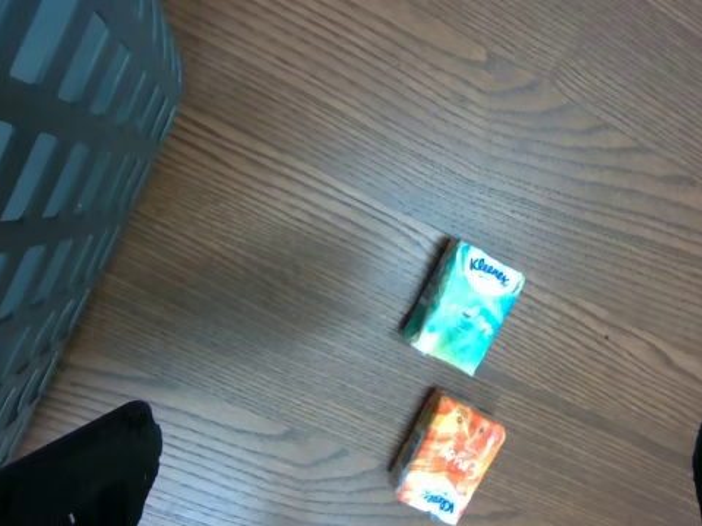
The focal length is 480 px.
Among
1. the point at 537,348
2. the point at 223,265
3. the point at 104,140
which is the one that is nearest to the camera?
the point at 104,140

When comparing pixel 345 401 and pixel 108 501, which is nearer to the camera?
pixel 108 501

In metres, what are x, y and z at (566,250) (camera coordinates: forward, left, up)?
(0.326, -0.155, 0.009)

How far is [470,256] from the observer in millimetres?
291

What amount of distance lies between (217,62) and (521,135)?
201 millimetres

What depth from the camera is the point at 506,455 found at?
0.34 m

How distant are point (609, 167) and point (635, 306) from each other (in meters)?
0.11

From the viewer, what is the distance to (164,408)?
1.036 ft

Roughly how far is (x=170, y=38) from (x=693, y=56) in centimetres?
34.8

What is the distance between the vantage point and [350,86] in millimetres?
304

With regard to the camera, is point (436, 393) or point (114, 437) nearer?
point (114, 437)

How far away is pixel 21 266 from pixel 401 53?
23.9 cm

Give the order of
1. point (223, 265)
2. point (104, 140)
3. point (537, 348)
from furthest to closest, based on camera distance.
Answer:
point (537, 348), point (223, 265), point (104, 140)

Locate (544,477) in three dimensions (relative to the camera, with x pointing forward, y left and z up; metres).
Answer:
(0.342, -0.146, -0.161)

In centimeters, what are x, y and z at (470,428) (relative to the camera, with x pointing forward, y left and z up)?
(30.5, -7.8, -10.9)

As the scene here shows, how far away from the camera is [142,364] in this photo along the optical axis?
0.31 metres

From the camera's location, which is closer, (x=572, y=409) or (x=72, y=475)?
(x=72, y=475)

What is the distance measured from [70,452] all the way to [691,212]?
1.305 ft

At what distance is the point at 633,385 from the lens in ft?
1.12

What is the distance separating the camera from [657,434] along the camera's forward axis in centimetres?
34.6

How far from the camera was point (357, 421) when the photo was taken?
32.6 centimetres

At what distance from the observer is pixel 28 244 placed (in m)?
0.17

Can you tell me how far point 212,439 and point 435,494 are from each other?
5.91 inches
